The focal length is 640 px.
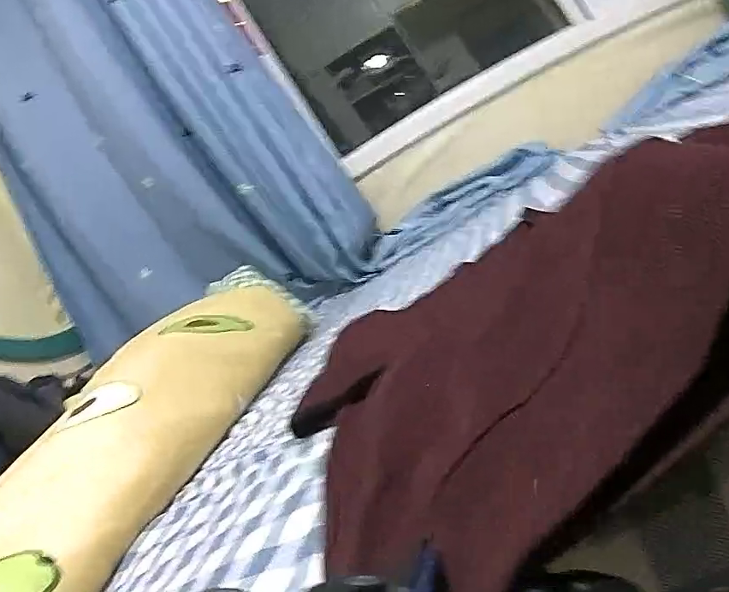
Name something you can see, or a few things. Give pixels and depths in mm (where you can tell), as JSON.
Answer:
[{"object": "dark maroon T-shirt", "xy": [592, 338]}, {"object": "blue checked bed sheet", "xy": [241, 518]}, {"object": "yellow avocado-print pillow", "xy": [62, 492], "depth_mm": 536}]

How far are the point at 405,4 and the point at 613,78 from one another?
630 millimetres

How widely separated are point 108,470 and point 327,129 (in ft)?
4.597

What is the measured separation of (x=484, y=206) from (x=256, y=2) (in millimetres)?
1009

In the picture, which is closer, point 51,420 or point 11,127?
point 51,420

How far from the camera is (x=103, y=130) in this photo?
1730 millimetres

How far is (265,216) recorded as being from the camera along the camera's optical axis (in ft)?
5.330

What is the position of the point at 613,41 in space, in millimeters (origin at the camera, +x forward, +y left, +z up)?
(1508, -625, 702)

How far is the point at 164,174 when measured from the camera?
1.699m

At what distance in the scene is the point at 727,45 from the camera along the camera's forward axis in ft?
4.163

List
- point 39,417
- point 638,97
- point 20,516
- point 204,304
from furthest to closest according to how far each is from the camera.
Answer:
point 638,97 > point 204,304 > point 39,417 > point 20,516

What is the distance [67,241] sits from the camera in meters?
1.843

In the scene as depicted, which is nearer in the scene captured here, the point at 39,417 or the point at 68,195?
the point at 39,417

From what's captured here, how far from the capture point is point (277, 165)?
1.553m

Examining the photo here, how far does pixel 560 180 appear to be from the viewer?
110.4 cm

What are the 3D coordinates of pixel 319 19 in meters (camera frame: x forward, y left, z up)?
(1.778, 0.158, 0.830)

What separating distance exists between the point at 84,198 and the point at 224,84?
1.970ft

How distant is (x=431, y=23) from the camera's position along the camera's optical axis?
1714mm
